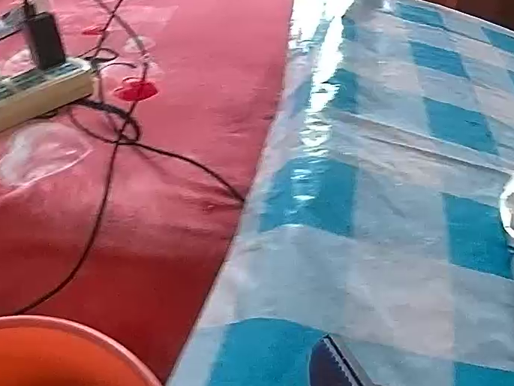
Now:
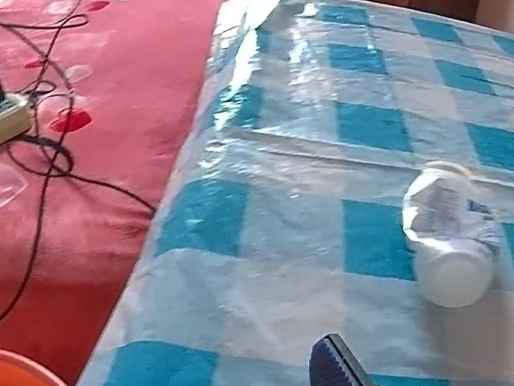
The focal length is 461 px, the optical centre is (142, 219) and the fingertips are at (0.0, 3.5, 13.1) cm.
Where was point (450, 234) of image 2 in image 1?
out of view
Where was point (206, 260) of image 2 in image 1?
[322, 239]
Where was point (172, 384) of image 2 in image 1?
[296, 366]
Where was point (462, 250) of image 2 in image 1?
out of view
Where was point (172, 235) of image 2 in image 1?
[281, 210]
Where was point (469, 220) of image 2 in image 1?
out of view
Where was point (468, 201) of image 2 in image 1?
out of view
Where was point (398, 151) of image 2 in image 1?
[485, 152]
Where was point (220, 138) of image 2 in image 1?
[321, 118]
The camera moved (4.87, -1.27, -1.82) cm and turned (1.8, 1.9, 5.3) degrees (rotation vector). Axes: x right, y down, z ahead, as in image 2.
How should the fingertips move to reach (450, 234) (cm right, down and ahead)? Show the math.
Match in image 1: out of view, so can't triangulate
Depth: about 19.9 cm
Right of the camera: about 15.9 cm
Down from the camera: about 0.8 cm
From the fingertips = (right, down, depth) - fingertips = (15.9, 0.8, 19.9) - (0.0, 3.5, 13.1) = (15.9, -2.7, 6.8) cm
If I closed now, would that point be between the fingertips? no
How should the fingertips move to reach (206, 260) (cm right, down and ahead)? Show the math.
Match in image 1: (322, 239)
Lens distortion: too large to triangulate
Depth: about 23.5 cm
Right of the camera = (x - centre x) * depth / focal length = (206 - 142) * 23.5 / 461 = 3.3 cm
Down from the camera = (y - centre y) * depth / focal length = (260 - 219) * 23.5 / 461 = 2.1 cm
From the fingertips = (right, down, depth) - fingertips = (3.3, 2.1, 23.5) - (0.0, 3.5, 13.1) = (3.3, -1.4, 10.4) cm
If I closed now, would that point be between the fingertips? no
